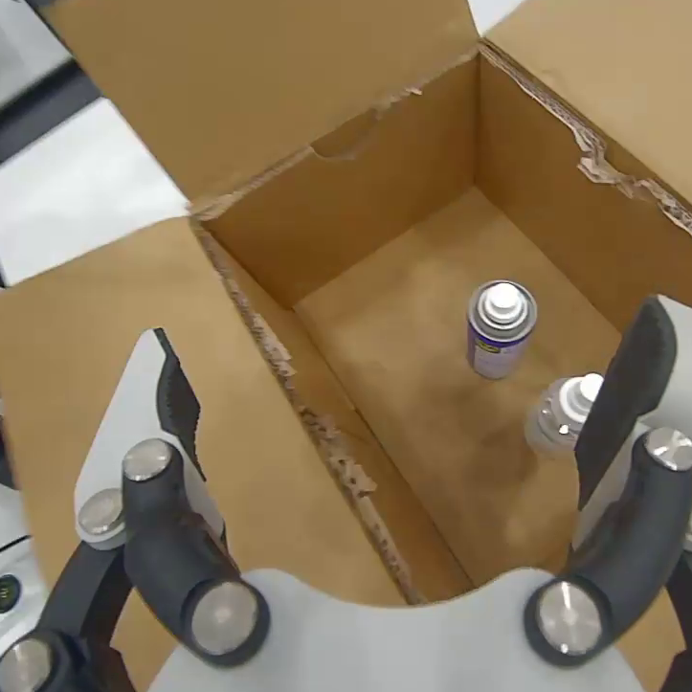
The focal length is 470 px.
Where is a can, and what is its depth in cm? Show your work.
Position in the image: (501, 330)
Edges: (467, 329), (533, 329)
Size in pixels = 533 - 467 = 66 px
Actual size ~ 4.3 cm
Distance from the camera = focal length * actual size / size in pixels = 470 * 4.3 / 66 = 30.6 cm
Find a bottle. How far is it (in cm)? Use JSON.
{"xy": [561, 415], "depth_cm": 27.3}
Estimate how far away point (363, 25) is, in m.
0.30
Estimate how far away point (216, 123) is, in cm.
28.6
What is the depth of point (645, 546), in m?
0.07
